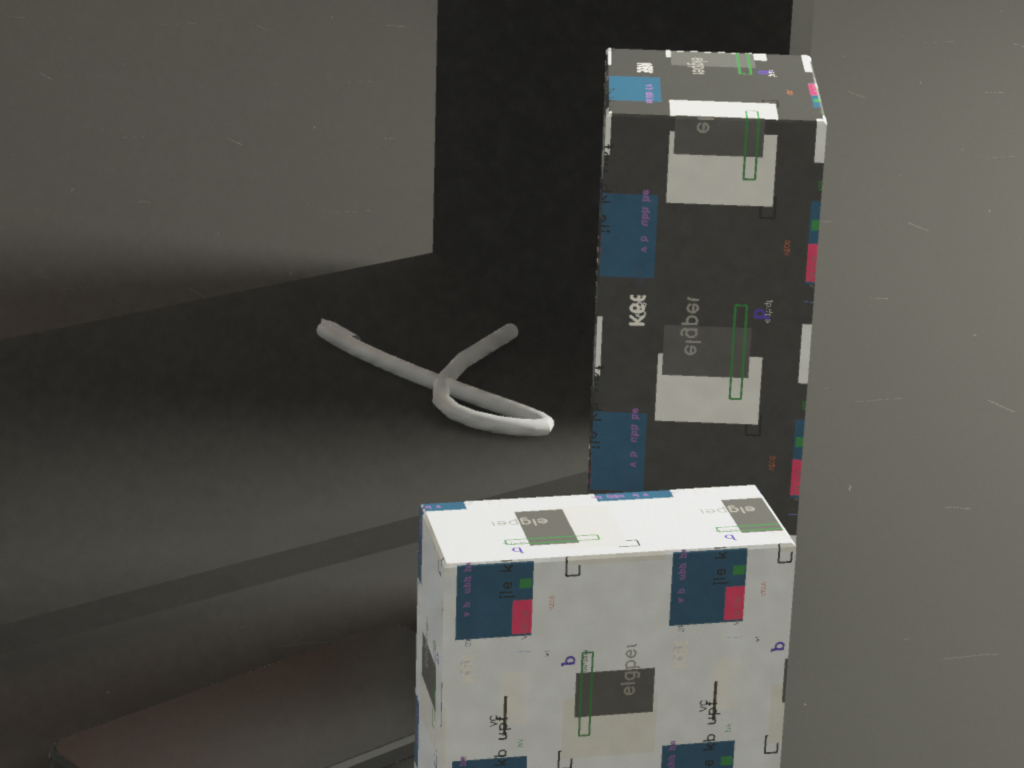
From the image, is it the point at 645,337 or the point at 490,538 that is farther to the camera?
the point at 645,337

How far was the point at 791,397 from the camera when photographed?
918 mm

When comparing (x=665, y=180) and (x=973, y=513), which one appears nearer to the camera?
(x=665, y=180)

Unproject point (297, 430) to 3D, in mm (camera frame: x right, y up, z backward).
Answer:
(-85, -18, -1122)

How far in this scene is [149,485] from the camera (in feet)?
3.506

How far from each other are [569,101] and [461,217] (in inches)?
4.32

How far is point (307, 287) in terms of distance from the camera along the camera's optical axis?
4.178 ft

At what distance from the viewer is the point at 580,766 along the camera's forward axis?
702mm

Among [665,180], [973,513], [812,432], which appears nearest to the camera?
[665,180]

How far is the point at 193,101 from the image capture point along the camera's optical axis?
5.171 feet

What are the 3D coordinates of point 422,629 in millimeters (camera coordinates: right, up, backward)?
(-23, -62, -710)

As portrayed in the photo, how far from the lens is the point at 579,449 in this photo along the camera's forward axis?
3.649 ft

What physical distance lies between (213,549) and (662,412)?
0.628 ft

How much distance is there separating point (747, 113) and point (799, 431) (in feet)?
0.354

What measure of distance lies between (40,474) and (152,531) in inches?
2.68

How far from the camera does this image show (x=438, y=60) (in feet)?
4.220

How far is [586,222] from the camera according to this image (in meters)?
1.215

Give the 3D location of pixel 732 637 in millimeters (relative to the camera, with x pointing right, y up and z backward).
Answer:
(54, -62, -696)

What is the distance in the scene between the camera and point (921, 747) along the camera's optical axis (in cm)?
92.1

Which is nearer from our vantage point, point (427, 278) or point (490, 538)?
point (490, 538)

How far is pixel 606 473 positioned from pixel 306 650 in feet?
0.415

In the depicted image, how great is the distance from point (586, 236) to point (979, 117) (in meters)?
0.449

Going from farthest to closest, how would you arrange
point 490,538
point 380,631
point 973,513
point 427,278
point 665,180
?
point 427,278
point 973,513
point 380,631
point 665,180
point 490,538
